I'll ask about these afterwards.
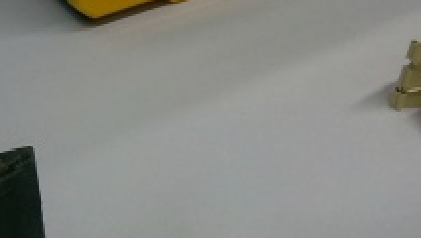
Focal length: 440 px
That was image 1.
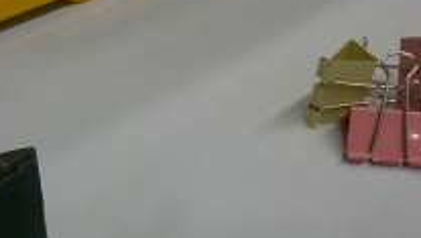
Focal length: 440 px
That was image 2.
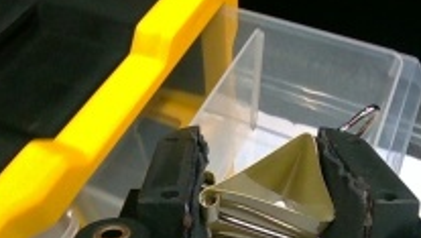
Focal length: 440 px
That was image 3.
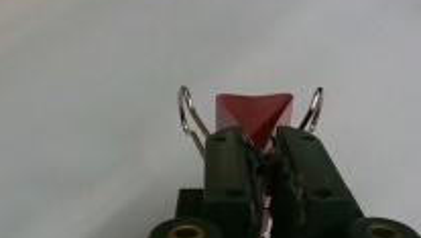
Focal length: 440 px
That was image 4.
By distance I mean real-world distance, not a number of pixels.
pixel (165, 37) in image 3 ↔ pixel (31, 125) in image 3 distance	6.1cm.
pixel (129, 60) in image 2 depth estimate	27.9cm.
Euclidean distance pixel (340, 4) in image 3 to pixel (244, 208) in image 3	121.9cm.
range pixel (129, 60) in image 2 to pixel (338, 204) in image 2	15.3cm.
